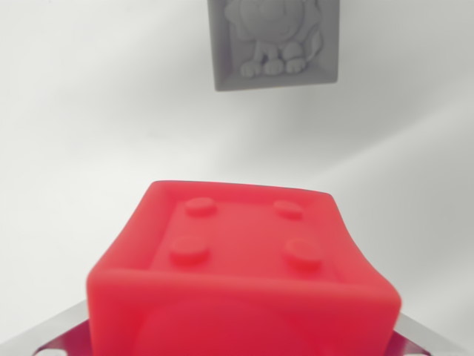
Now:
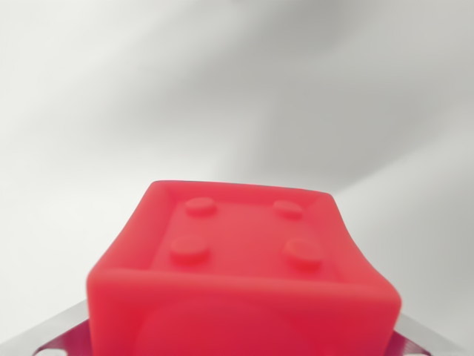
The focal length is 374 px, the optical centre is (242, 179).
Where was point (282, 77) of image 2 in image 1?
[265, 145]
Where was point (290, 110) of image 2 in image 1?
[271, 171]
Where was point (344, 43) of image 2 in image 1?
[315, 121]
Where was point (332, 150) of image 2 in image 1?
hidden
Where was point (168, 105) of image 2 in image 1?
[172, 163]
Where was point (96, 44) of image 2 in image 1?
[115, 114]
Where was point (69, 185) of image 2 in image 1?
[87, 224]
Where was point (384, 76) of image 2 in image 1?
[347, 147]
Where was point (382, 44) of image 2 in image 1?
[345, 123]
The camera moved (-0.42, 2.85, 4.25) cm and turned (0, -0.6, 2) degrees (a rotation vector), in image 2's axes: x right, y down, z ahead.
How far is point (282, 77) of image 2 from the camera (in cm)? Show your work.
Match in image 1: (265, 145)
Lens distortion: small
Corrected for the turn = (265, 145) rotated by (0, 0.6, -2) degrees = (268, 144)
Shift in y = 144 − 77 = 67 px
Pixels from centre = 144 − 179 = -35 px
Depth = (focal length × move down − pixels from centre × move ahead) ÷ shift = (374 × 2.85 − (-35) × 4.25) ÷ 67 = (1065.9 − (-148.75)) ÷ 67 = 1214.65 ÷ 67 = 18.1 cm
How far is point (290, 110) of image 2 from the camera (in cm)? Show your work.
Match in image 1: (271, 171)
Lens distortion: small
Corrected for the turn = (271, 171) rotated by (0, 0.6, -2) degrees = (275, 170)
Shift in y = 170 − 110 = 60 px
Pixels from centre = 170 − 179 = -9 px
Depth = (focal length × move down − pixels from centre × move ahead) ÷ shift = (374 × 2.85 − (-9) × 4.25) ÷ 60 = (1065.9 − (-38.25)) ÷ 60 = 1104.15 ÷ 60 = 18.4 cm
